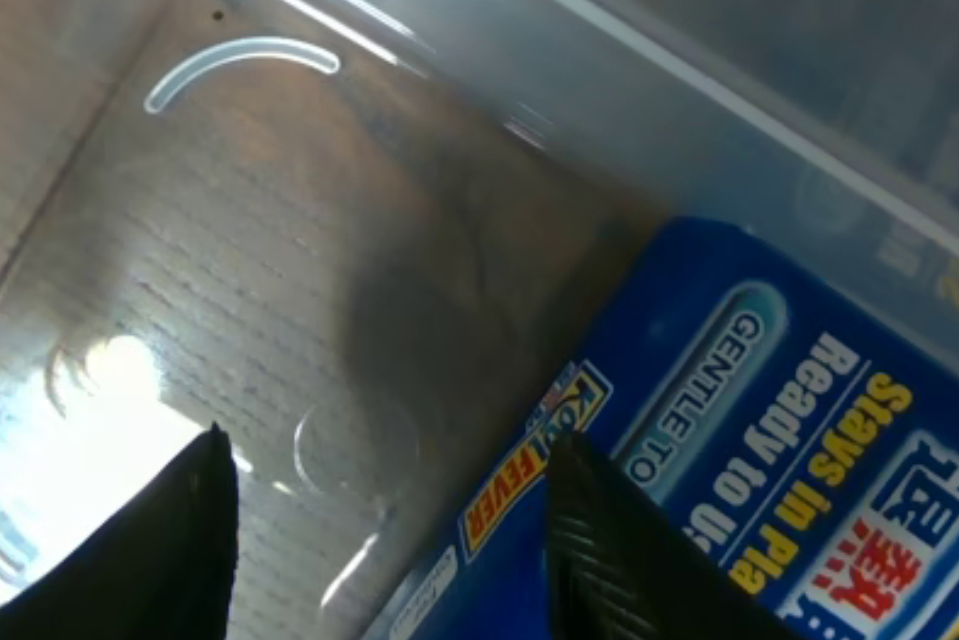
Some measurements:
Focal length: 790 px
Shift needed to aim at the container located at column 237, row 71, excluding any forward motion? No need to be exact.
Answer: Left 25 millimetres and up 38 millimetres.
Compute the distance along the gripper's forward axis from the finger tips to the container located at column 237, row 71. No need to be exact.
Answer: 53 millimetres.
